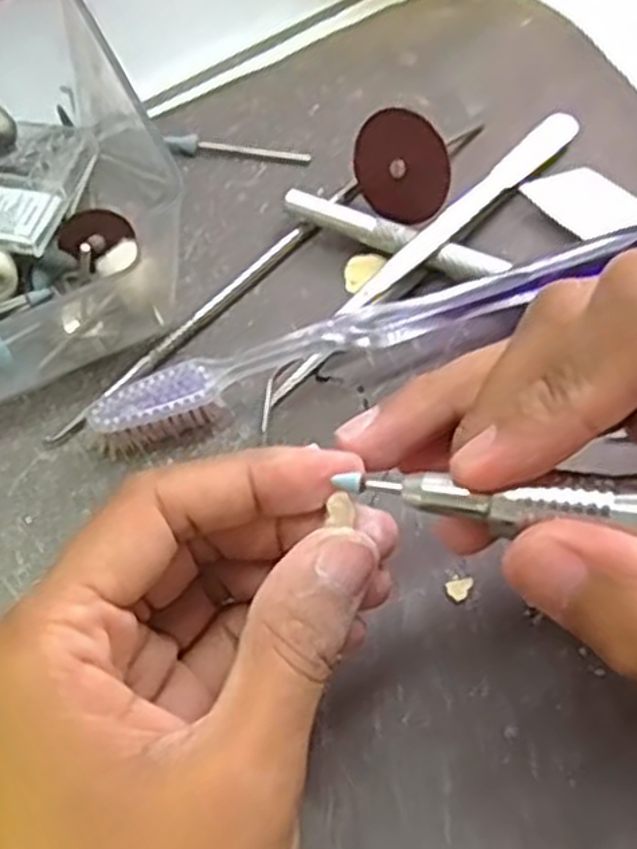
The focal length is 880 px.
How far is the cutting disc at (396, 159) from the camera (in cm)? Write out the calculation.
Endpoints: (401, 107), (401, 224)
Real size ≈ 3.5 cm
Apparent size = 224 - 107 = 117 px
Distance from the camera = focal length * real size / apparent size = 880 * 3.5 / 117 = 26.3 cm
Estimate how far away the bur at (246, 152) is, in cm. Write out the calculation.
Endpoints: (166, 144), (311, 156)
Real size ≈ 4.7 cm
Apparent size = sqrt((311 - 166)^2 + (156 - 144)^2) = 145 px
Distance from the camera = focal length * real size / apparent size = 880 * 4.7 / 145 = 28.5 cm
